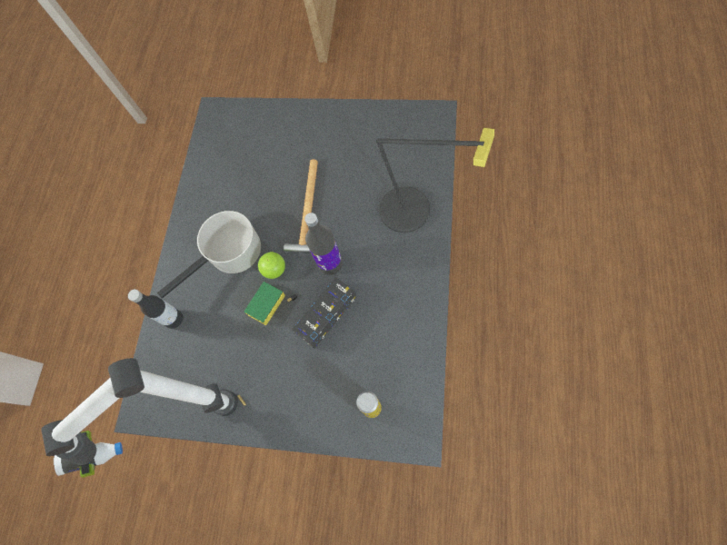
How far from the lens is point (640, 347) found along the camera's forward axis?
2.07m

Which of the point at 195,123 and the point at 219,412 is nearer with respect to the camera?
the point at 219,412

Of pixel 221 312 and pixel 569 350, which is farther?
pixel 569 350

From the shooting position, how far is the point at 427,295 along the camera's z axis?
147.7cm

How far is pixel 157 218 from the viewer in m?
2.54

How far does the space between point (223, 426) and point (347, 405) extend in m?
0.35

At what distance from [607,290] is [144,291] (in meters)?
2.10

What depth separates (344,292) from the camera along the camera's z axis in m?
1.44

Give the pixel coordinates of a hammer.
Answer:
(306, 210)

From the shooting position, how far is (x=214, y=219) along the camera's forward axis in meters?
1.55

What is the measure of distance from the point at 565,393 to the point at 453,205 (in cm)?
96.1

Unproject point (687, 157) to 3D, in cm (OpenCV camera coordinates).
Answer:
(151.0, -53.6, 235.8)

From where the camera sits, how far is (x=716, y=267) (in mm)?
2159

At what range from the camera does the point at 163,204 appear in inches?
100.87

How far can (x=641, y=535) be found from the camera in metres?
1.84

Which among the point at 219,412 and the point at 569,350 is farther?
the point at 569,350

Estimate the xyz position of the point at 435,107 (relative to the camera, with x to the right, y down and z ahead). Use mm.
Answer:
(245, -558, 1712)

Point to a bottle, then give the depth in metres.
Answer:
(323, 246), 1.352 metres

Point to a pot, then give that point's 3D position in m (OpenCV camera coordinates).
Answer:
(223, 246), at (-0.444, -0.082, 1.600)

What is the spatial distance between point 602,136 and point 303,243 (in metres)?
1.71

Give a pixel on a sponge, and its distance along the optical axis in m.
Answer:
(264, 302), 1.484 m
